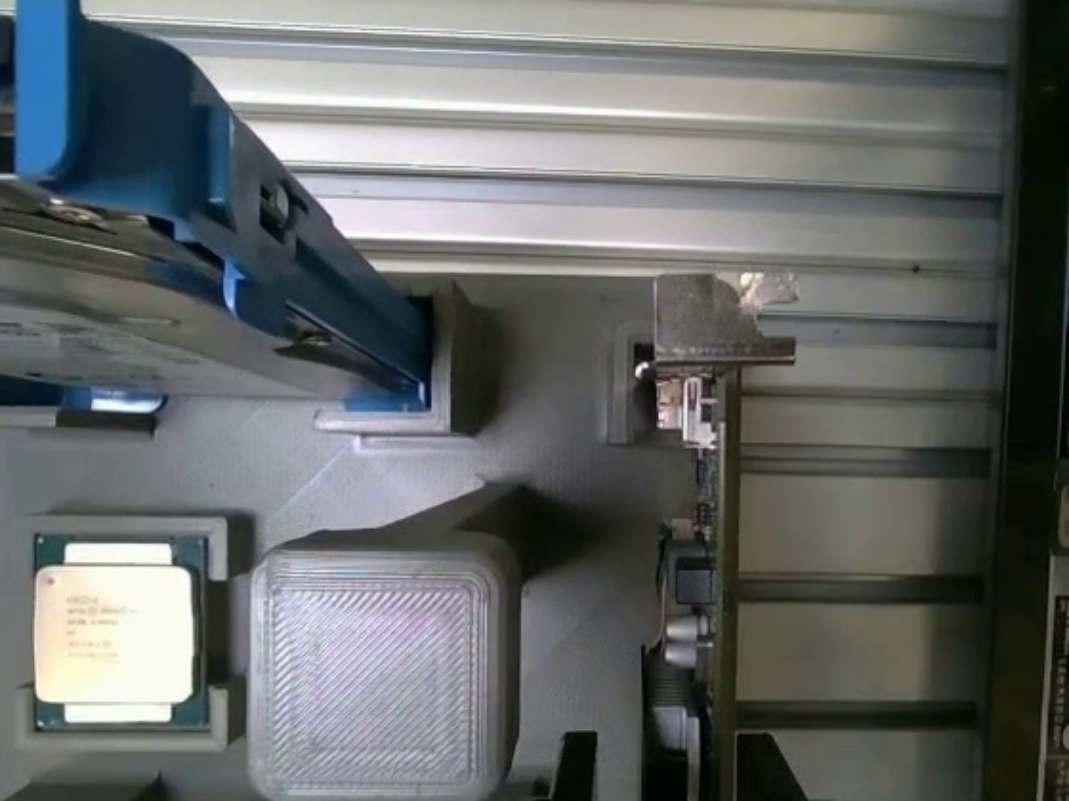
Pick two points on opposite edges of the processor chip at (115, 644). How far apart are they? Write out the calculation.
Actual span ≈ 3.7 cm
Endpoints: (115, 565), (115, 702)
Apparent span = 702 - 565 = 137 px
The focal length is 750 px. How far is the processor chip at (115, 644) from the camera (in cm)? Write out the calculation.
Distance = focal length * actual span / apparent span = 750 * 3.7 / 137 = 20.3 cm
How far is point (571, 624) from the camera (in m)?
0.221
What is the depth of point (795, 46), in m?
0.227
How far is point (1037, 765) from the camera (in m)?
0.215
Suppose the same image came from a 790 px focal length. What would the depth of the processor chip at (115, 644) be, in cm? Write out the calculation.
Distance = focal length * actual span / apparent span = 790 * 3.7 / 137 = 21.3 cm
